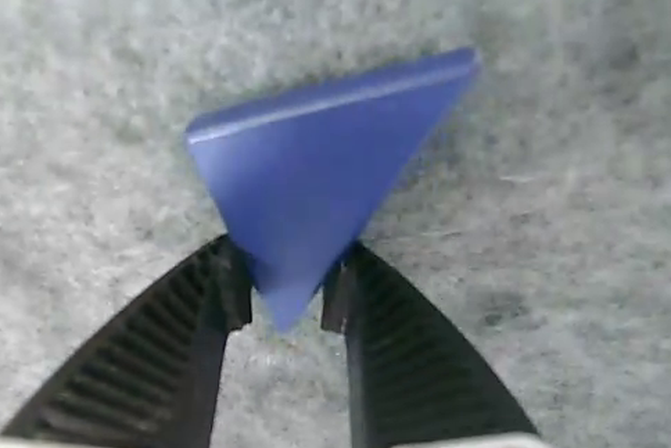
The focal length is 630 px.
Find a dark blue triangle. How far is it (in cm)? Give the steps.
Position in the image: (329, 157)
Endpoints: (253, 98), (385, 195)
Span in pixels = √((385 − 253)² + (195 − 98)²) = 164 px
Actual span ≈ 2.7 cm
Depth = focal length × actual span ÷ span in pixels = 630 × 2.7 ÷ 164 = 10.4 cm
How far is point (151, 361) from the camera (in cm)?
9.1
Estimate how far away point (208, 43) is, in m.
0.10
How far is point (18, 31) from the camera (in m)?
0.10
